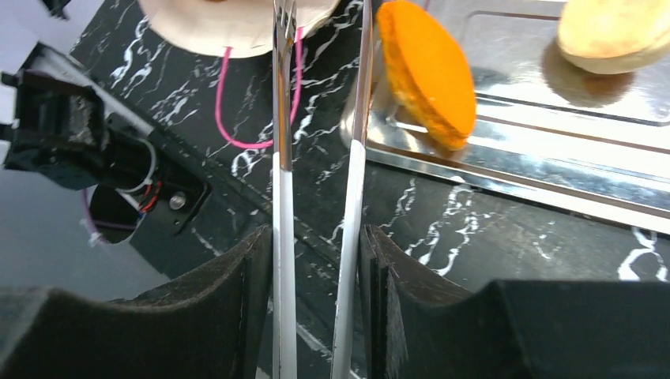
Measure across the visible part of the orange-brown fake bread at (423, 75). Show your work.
True span ≈ 6.8 cm
Endpoints: (391, 86), (466, 61)
Span in the image = √((466 − 391)² + (86 − 61)²) = 79 px
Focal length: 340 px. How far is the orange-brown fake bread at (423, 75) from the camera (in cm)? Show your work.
Distance from the camera = focal length × true span ÷ span in the image = 340 × 6.8 ÷ 79 = 29.3 cm
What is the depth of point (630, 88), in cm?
27.6
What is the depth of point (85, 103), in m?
0.30
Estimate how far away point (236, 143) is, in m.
0.38
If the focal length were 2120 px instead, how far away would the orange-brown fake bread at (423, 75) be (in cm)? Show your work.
Distance from the camera = focal length × true span ÷ span in the image = 2120 × 6.8 ÷ 79 = 182.5 cm
